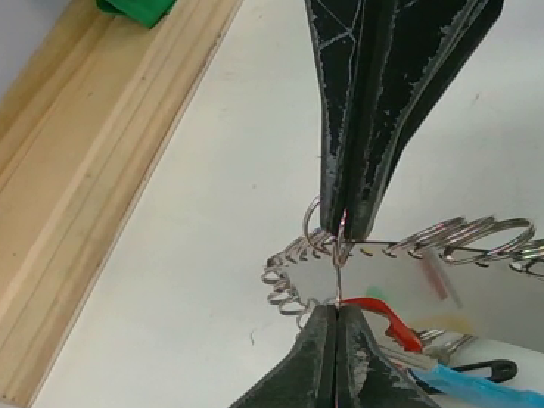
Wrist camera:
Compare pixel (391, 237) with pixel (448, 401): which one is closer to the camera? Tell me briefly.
Of pixel (391, 237) and pixel (448, 401), the shallower in depth is pixel (448, 401).
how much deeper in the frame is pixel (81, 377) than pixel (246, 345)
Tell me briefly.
The front-to-back separation from pixel (246, 345) back to pixel (81, 377) is 6.4 cm.
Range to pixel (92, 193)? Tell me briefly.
In camera coordinates, pixel (92, 193) has a depth of 47.3 cm.
